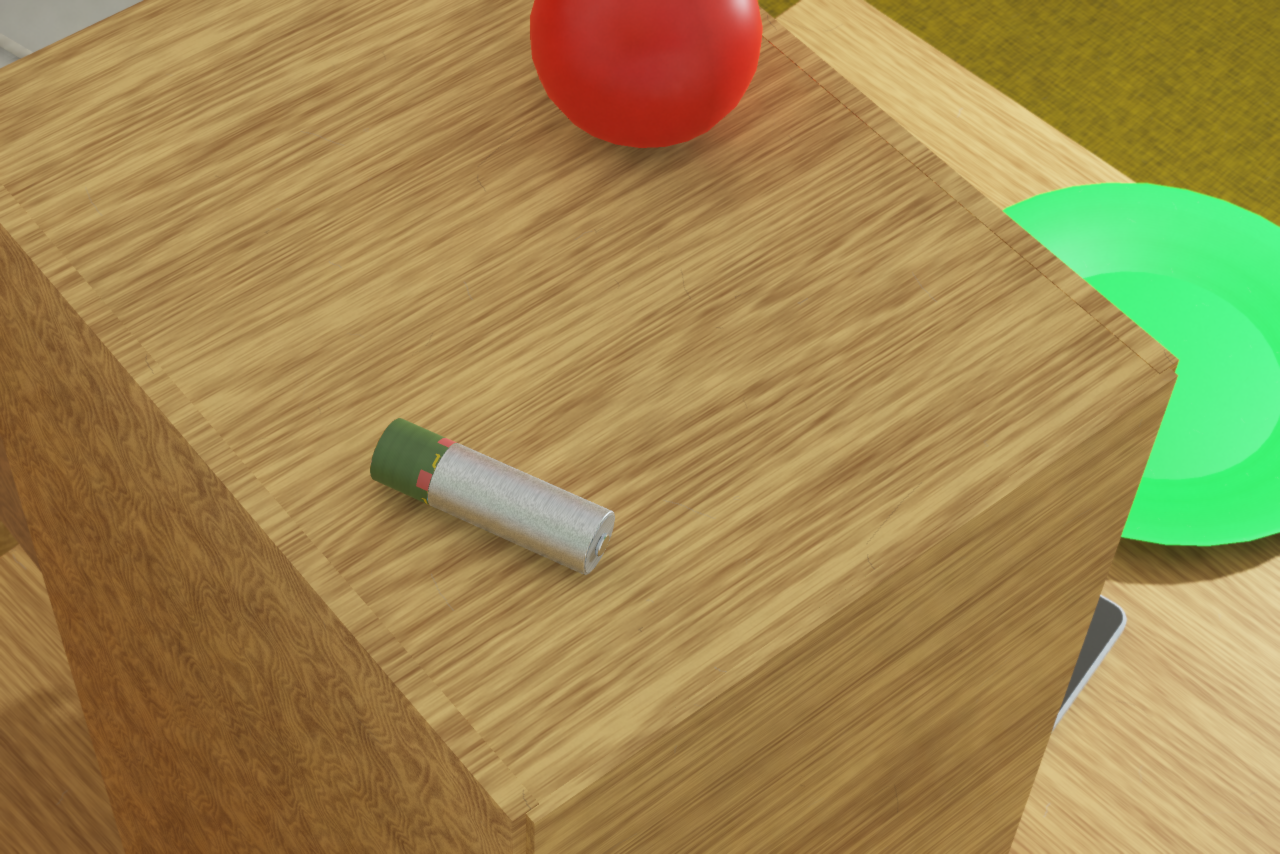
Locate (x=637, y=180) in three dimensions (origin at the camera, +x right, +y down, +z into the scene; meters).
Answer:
(-0.001, -0.075, 0.706)

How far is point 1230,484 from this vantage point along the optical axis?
4.090ft

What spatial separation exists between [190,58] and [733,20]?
0.579ft

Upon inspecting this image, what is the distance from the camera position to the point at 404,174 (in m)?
0.704

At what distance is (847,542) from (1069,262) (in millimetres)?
746

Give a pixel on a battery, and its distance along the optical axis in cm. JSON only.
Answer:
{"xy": [492, 495], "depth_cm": 61.3}

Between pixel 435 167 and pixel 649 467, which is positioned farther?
pixel 435 167

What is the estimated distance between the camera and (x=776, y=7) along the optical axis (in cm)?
243.5

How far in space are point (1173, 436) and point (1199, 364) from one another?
55mm

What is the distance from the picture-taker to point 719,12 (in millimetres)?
673

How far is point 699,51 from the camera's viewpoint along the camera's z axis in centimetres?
67.0

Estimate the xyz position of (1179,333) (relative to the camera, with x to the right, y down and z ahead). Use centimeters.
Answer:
(30.4, -5.3, 131.4)

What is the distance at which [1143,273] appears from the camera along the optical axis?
4.398 ft

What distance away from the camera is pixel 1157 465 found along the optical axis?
4.124ft

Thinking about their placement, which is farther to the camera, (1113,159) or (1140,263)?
(1113,159)

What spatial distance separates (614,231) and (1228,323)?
0.713 m

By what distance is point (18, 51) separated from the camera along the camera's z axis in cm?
94.6

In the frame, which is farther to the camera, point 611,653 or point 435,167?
point 435,167
